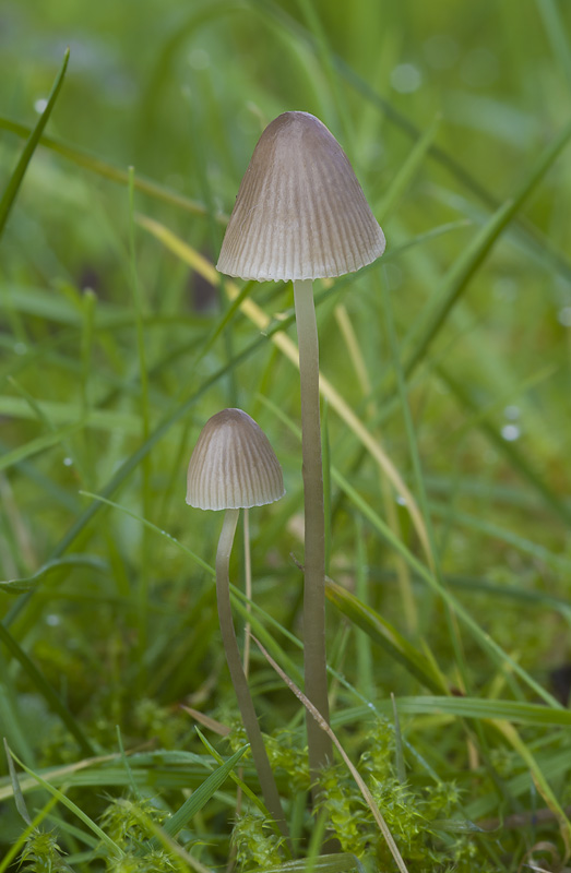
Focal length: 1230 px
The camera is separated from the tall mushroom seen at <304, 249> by 13.6 centimetres.
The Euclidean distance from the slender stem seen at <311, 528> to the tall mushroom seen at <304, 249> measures 3.4 centimetres.
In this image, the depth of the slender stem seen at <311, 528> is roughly 14.9 centimetres.
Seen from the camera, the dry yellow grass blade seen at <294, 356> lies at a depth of 19.7 centimetres.
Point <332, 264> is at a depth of 13.7 centimetres.
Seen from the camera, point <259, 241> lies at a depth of 13.8 centimetres.
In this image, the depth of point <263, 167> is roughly 14.0 centimetres.
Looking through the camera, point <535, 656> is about 21.8 centimetres away.
